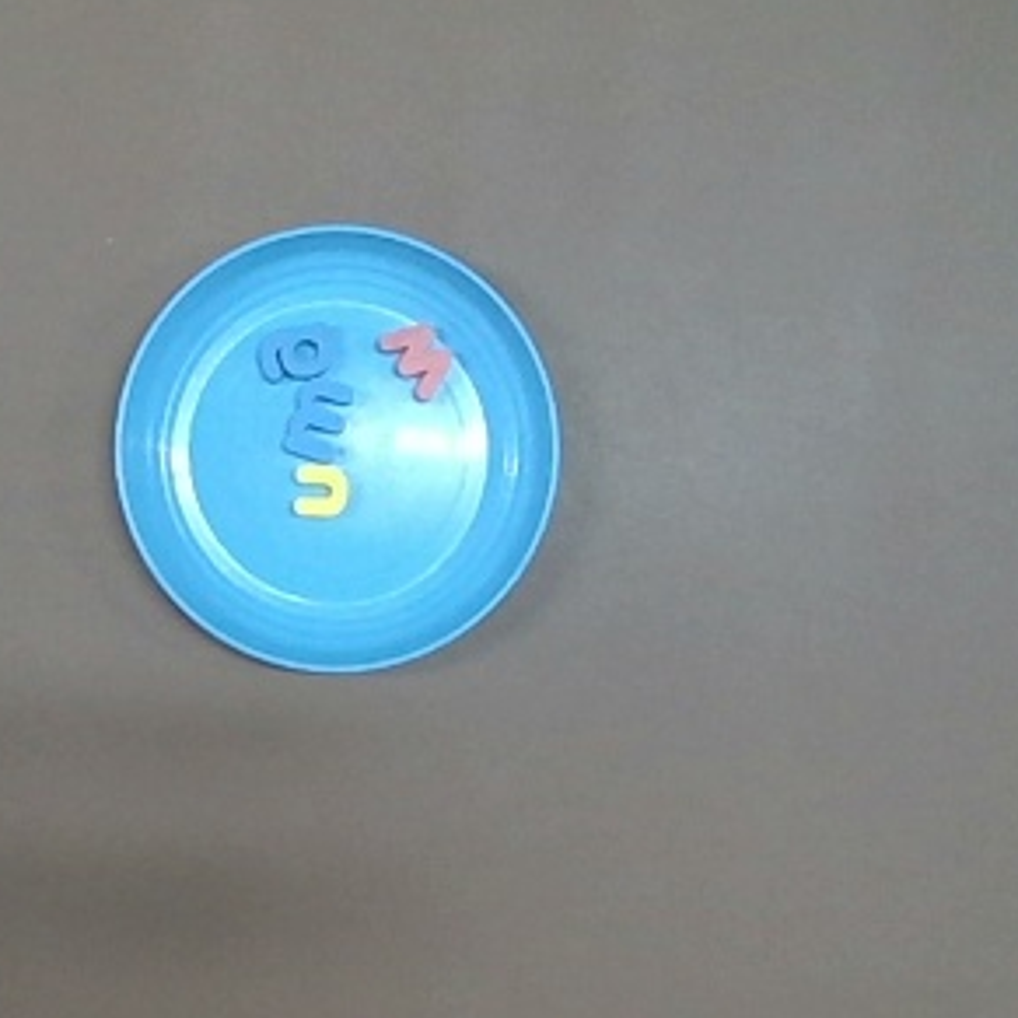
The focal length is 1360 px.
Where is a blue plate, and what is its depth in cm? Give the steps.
Position in the image: (236, 561)
Edges: (113, 449), (561, 449)
Apparent size = 561 - 113 = 448 px
True size: about 20.0 cm
Distance from the camera = focal length * true size / apparent size = 1360 * 20.0 / 448 = 60.7 cm
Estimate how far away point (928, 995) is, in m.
0.631
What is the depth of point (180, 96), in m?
0.618
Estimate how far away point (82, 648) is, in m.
0.635
